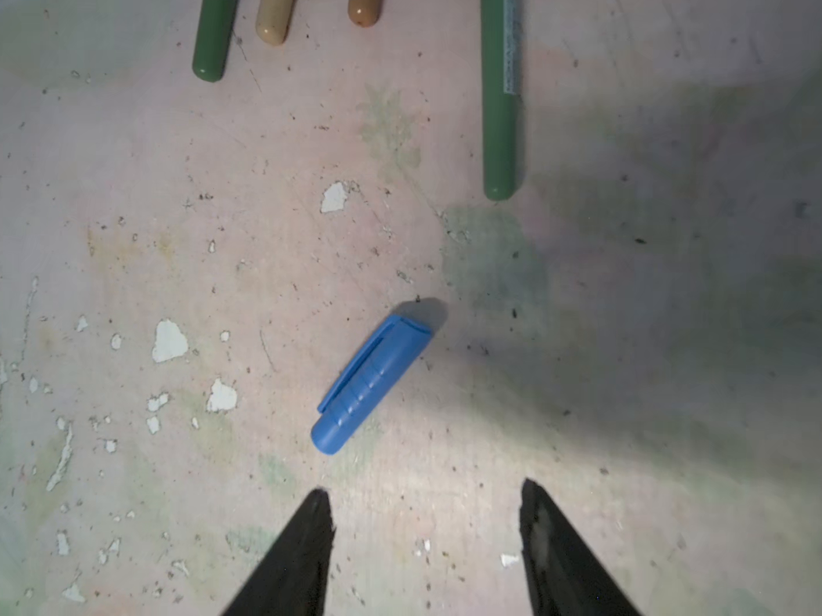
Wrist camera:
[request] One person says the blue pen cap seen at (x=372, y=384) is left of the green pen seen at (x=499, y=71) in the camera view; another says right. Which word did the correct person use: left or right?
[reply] left
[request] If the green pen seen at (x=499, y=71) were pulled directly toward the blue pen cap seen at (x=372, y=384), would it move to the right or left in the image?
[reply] left
